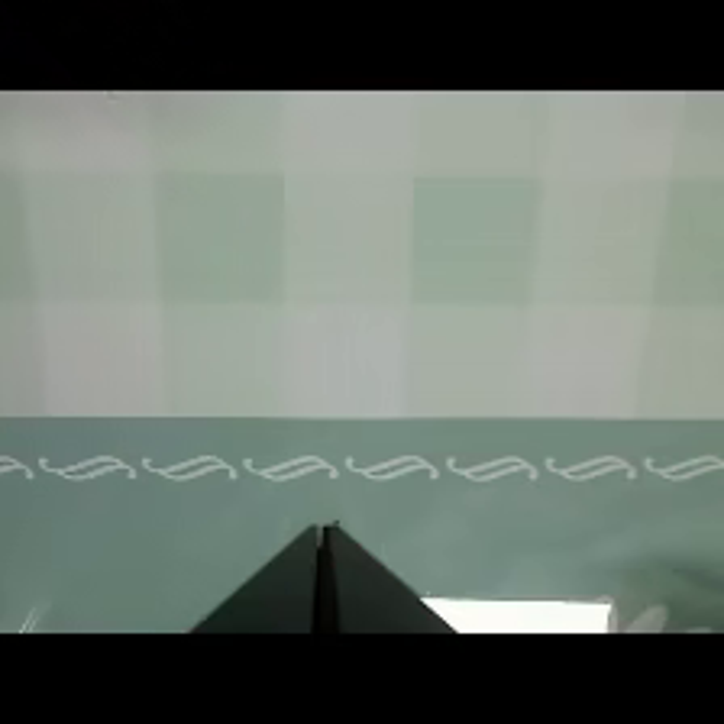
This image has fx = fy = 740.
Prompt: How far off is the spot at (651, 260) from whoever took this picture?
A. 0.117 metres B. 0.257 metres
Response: B.

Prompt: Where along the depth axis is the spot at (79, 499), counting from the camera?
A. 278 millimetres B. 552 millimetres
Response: A.

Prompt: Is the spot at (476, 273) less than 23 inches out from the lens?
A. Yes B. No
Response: A.

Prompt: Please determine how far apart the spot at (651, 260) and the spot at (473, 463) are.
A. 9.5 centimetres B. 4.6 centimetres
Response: A.

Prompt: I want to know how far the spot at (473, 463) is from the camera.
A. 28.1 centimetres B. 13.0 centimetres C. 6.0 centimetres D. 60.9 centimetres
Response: A.

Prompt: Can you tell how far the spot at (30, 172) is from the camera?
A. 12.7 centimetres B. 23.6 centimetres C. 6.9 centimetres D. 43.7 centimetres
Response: B.

